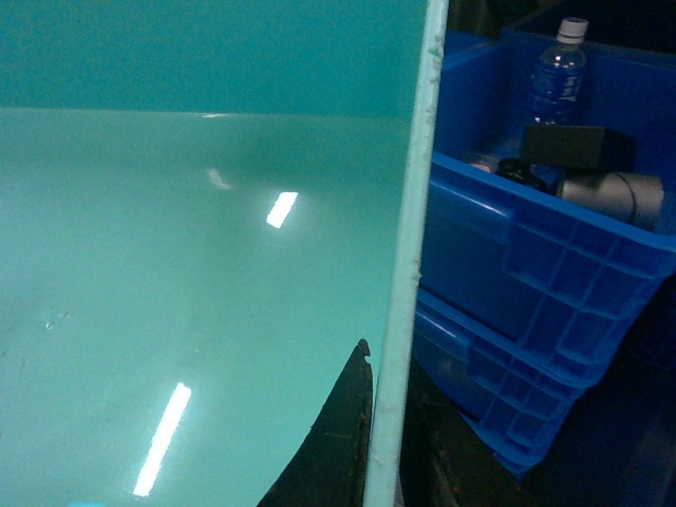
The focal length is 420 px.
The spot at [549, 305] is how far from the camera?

Looking through the camera, the spot at [549, 305] is about 13.6 in away.

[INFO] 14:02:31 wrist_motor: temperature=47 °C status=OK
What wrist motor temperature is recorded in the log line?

The recorded wrist motor temperature is 47 °C.

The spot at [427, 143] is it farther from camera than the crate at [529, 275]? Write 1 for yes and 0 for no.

0

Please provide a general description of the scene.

A smooth teal surface with bright light reflections fills the left side of the view, bounded by a pale raised edge. To the right, blue plastic bins stand in a dim area, and the upper one holds several items, including a bottle, a dark box and a metallic cylinder. The dark tips of a gripper are visible at the bottom.

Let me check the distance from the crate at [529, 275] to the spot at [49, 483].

The 3D distance between the crate at [529, 275] and the spot at [49, 483] comes to 12.9 in.

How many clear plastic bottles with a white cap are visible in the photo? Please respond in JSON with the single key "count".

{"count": 1}

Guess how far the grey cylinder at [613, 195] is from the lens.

The grey cylinder at [613, 195] lies at roughly 17.4 in from the camera.

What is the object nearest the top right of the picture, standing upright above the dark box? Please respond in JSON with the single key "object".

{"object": "clear plastic bottle with a white cap"}

